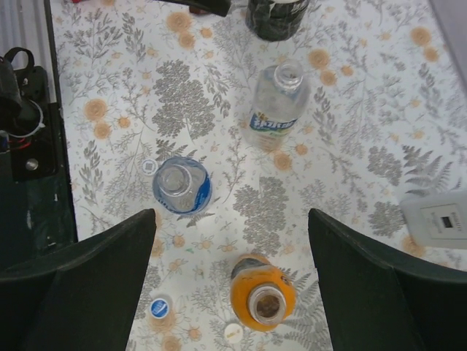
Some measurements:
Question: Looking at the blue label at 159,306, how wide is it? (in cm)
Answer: Probably around 2.7 cm.

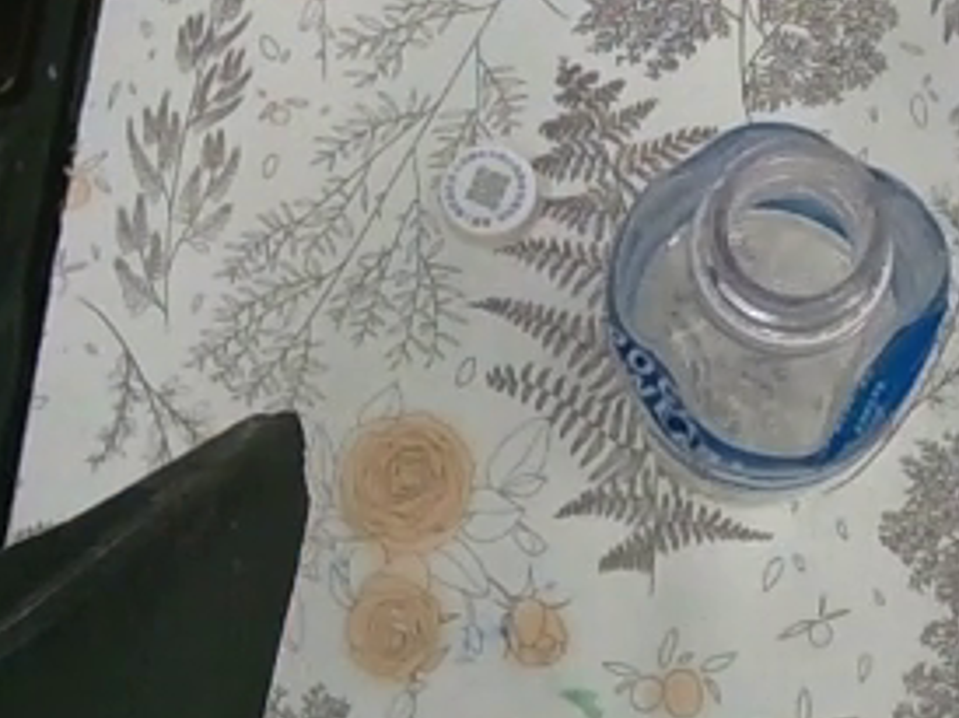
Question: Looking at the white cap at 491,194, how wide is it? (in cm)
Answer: Probably around 2.9 cm.

